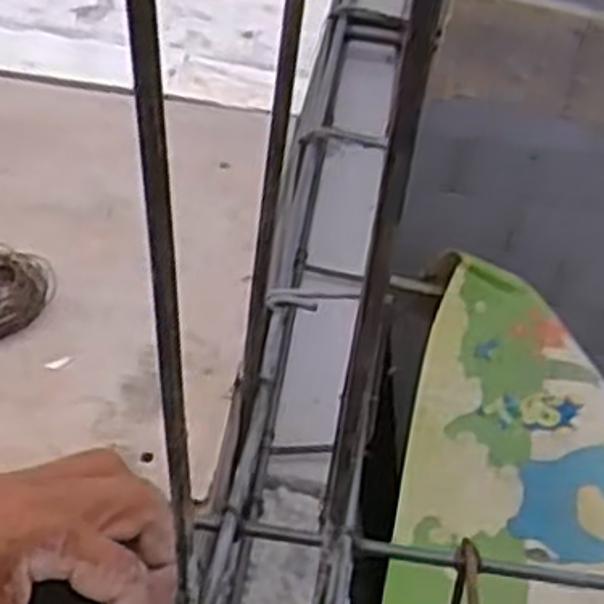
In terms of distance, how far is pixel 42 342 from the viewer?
1.838 ft

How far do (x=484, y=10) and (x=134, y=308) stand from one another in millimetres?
520

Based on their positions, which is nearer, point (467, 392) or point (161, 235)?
point (161, 235)

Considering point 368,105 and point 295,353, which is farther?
point 368,105

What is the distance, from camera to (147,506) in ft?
1.414

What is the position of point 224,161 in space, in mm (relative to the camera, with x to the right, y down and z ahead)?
(-51, -93, 692)

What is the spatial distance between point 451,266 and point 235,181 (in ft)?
7.077

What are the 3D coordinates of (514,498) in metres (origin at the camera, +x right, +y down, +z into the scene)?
(0.493, 0.455, 2.393)

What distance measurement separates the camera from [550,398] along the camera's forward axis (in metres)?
2.520

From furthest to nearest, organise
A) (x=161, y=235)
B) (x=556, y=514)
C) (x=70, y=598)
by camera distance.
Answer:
1. (x=556, y=514)
2. (x=70, y=598)
3. (x=161, y=235)

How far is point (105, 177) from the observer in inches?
26.37

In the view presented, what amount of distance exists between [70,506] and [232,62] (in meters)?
0.465

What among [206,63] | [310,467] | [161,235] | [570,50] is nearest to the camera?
[161,235]

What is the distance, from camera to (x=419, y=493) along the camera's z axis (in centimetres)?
247.4

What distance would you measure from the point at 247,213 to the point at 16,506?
0.291m

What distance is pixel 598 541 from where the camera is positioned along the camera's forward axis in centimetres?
225.2

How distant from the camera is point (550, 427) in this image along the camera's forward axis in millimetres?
2515

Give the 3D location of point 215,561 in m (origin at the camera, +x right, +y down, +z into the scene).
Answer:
(-0.038, 0.114, 0.462)

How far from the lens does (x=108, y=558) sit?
39.8cm

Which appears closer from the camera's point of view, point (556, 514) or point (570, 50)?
point (570, 50)

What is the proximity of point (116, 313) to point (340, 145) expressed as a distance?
374 millimetres

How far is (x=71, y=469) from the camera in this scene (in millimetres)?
433
